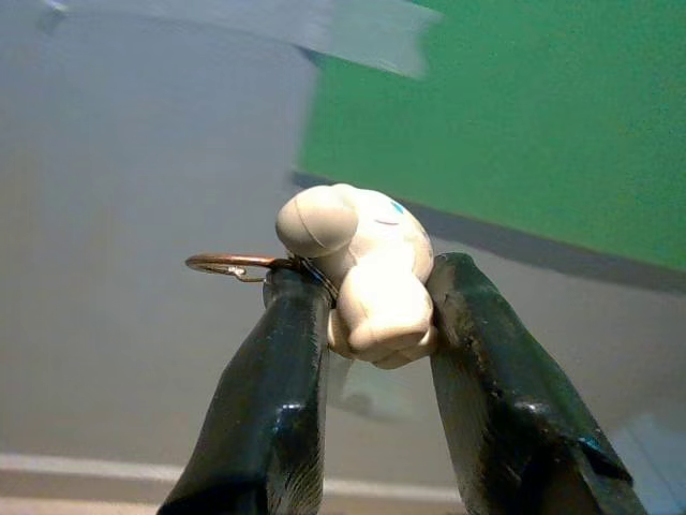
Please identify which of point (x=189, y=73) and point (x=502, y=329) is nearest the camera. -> Point (x=502, y=329).
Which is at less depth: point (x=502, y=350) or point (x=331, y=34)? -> Point (x=502, y=350).
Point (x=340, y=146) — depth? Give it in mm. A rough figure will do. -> Around 317 millimeters.
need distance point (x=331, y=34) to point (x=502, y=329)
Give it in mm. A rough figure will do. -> Around 261 millimeters.
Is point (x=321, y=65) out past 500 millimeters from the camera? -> No.
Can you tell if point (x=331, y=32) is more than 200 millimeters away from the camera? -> Yes.
